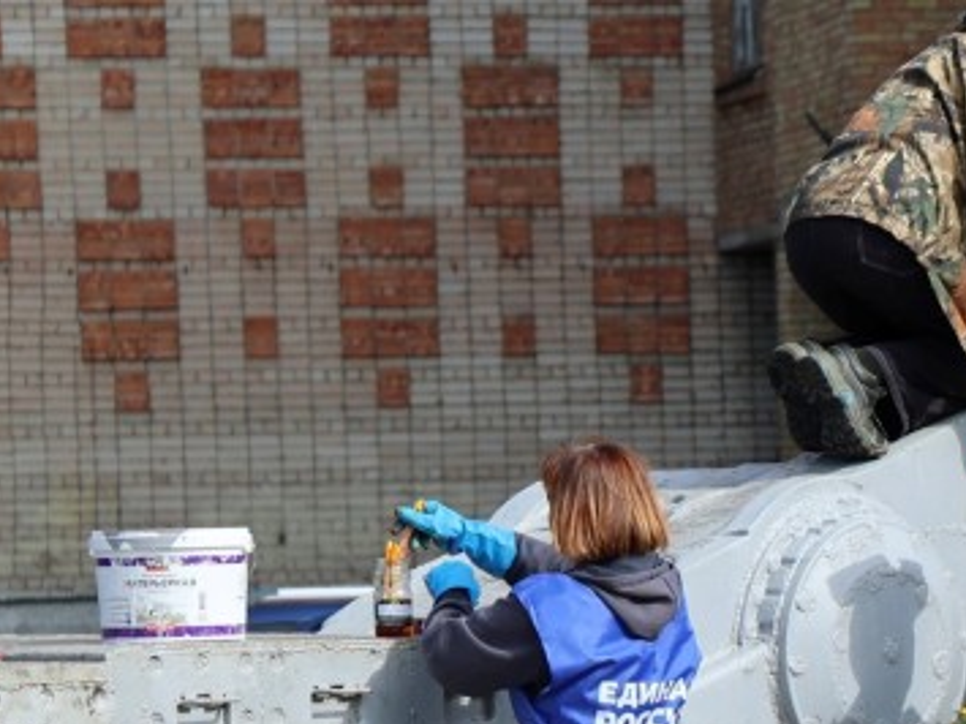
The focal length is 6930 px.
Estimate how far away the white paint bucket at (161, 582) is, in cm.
1329.6
